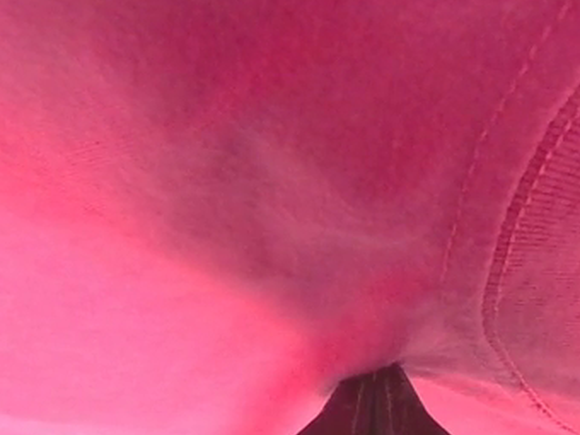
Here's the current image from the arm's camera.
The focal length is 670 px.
Operator: Range to the surface at 197,222, in centimetres? No need to be exact. Leave out the unit.
Robot: 10
Operator: Range to the surface at 376,244, in centimetres? No need to be exact. Leave out the unit.
Robot: 9
Operator: Range to the surface at 45,292, in centimetres? No need to be exact. Leave out the unit.
Robot: 13
Operator: Range to the surface at 301,60, in centimetres? No need to be exact. Leave out the unit.
Robot: 7
Operator: Range to the surface at 471,396, in centimetres? No need to be exact. Leave out the unit.
Robot: 12
